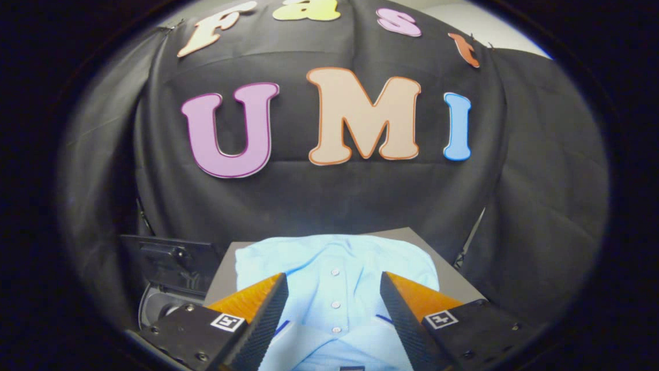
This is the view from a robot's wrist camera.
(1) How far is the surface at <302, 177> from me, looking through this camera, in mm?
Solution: 522 mm
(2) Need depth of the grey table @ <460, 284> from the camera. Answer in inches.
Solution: 6.8 in
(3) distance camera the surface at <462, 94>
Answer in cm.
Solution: 50.5 cm
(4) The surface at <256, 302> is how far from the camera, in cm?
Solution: 8.9 cm
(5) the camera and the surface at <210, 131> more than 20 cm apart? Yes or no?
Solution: yes
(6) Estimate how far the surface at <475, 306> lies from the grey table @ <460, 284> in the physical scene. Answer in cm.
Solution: 17.2 cm
